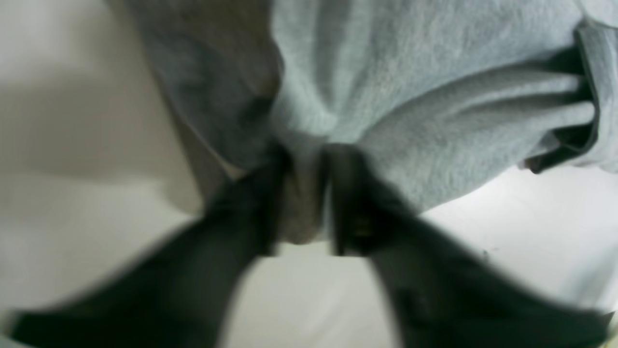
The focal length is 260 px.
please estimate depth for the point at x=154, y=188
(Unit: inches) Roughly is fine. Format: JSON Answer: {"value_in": 5}
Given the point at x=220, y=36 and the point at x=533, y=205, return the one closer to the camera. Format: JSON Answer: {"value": "point at x=220, y=36"}
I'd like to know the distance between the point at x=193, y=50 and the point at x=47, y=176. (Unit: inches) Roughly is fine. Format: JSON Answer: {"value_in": 4}
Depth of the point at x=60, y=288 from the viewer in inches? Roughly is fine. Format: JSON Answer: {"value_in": 5}
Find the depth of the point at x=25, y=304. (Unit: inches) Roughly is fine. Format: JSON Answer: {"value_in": 5}
